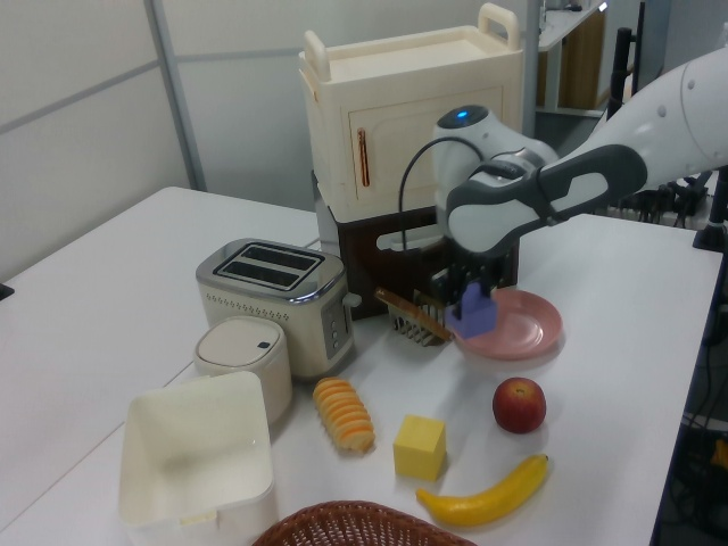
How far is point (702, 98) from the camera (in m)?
0.65
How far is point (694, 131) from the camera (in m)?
0.66
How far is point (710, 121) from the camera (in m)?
0.64
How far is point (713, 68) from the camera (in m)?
0.64
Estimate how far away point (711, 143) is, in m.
0.66
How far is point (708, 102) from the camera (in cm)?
64.1
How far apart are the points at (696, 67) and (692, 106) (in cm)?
4.0
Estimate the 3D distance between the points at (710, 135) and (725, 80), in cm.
5.1
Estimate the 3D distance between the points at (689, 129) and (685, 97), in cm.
3.0
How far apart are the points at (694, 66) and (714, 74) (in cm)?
3.1
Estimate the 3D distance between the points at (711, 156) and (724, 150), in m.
0.01
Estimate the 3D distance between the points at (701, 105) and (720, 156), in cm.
5.6
